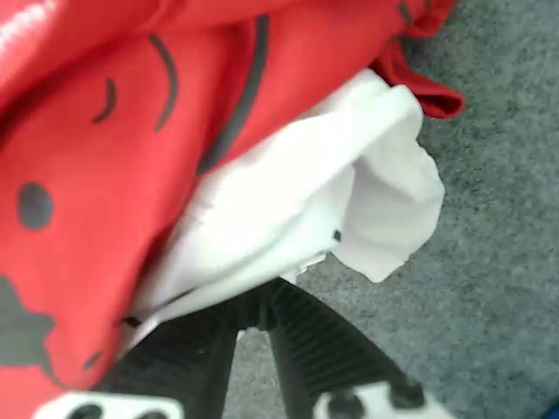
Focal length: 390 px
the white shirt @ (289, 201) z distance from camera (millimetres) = 84
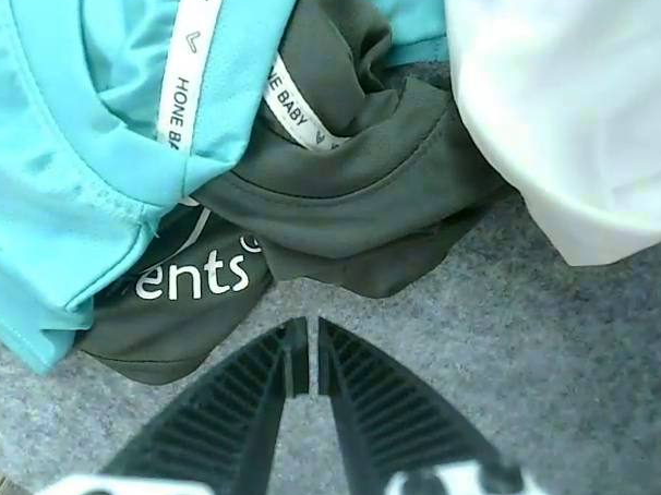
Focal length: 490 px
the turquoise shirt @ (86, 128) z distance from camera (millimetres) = 136
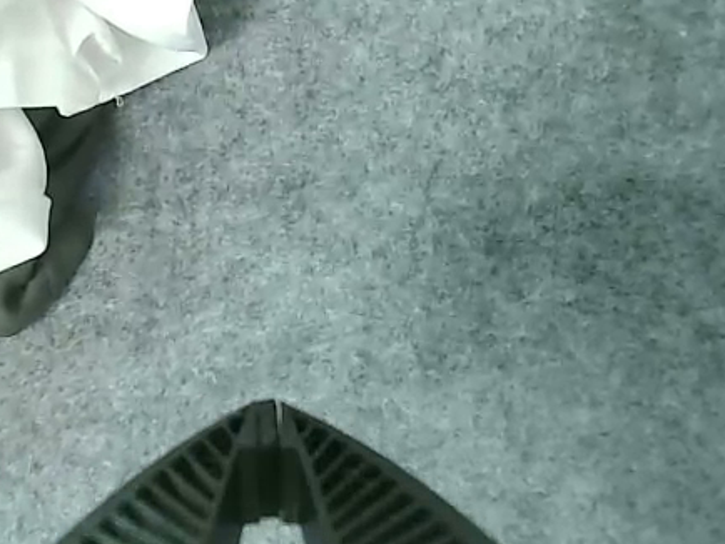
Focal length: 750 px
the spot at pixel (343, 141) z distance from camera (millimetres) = 221
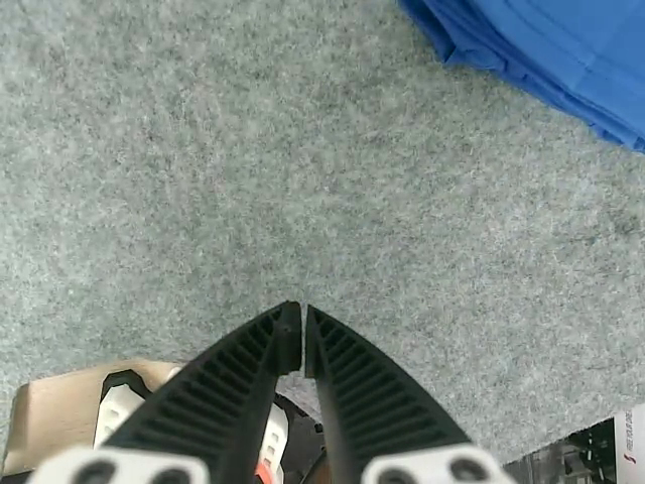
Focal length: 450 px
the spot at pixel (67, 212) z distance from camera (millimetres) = 219
